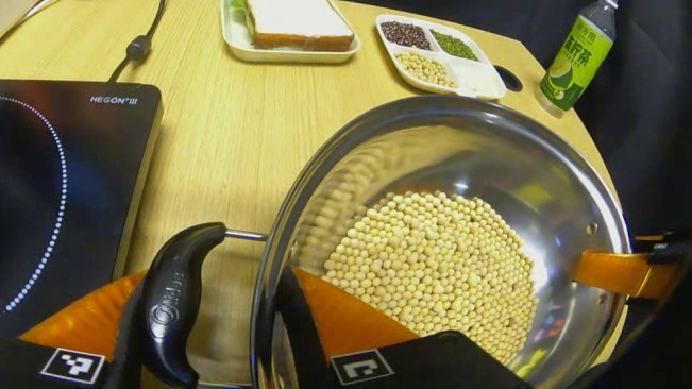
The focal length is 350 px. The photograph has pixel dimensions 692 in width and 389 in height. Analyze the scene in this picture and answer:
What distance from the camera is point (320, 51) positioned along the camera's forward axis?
12.74 inches

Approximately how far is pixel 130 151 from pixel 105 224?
0.054m

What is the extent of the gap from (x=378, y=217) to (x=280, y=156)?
3.70 inches

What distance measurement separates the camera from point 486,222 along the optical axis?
0.828ft

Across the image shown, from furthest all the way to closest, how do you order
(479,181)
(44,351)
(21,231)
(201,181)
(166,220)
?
(479,181)
(201,181)
(166,220)
(21,231)
(44,351)

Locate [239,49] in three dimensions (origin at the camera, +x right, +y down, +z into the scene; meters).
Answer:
(-0.097, -0.159, 0.289)

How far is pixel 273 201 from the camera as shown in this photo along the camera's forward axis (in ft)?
0.772

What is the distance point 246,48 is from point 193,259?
0.915 feet

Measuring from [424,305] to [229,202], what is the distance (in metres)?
0.153

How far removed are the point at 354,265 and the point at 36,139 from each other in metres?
0.215

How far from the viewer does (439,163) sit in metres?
0.236

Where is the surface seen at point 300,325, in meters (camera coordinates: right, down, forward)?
(-0.012, 0.050, 0.106)

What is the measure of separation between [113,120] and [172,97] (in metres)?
0.100

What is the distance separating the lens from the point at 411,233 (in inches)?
8.94

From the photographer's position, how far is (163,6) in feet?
1.031

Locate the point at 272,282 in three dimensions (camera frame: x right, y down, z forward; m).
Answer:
(-0.025, 0.038, 0.122)

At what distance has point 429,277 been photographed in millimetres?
213

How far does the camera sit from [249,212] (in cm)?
22.5

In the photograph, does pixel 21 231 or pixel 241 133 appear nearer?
pixel 21 231

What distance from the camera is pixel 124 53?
265 mm

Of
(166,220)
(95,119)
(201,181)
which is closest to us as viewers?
(95,119)

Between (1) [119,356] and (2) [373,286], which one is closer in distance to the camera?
(1) [119,356]

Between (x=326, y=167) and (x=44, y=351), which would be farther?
(x=326, y=167)
